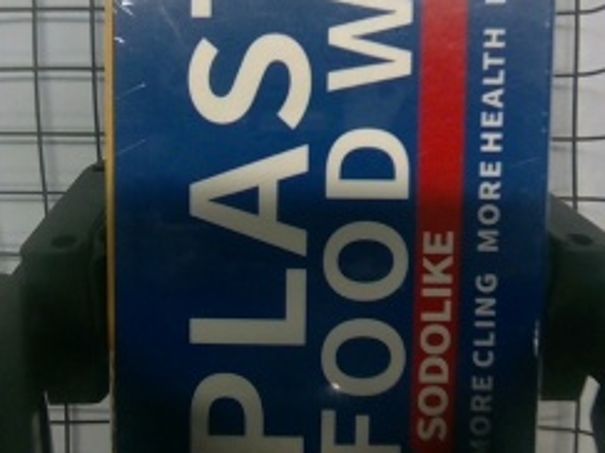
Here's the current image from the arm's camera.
260mm — is the spot at pixel 563,190 closer than that to the camera?
Answer:
yes
What's the distance to the spot at pixel 48,58 from the camera position in millimeters?
Answer:
112mm
The spot at pixel 51,140 vs the spot at pixel 369,252: how much deeper into the scene is the first in millimeters?
Answer:
55mm
the spot at pixel 374,212 further than 33mm from cam
Answer:
yes
how far away is the spot at pixel 466,327 from the camera in this shot
(in millimeters)
Answer:
61mm
What depth does the camera see the spot at pixel 367,294 at in millimeters?
Answer:
60mm
What is the true 3D distance from the spot at pixel 367,294 to the spot at pixel 369,252 in millimeters?
Answer:
5mm
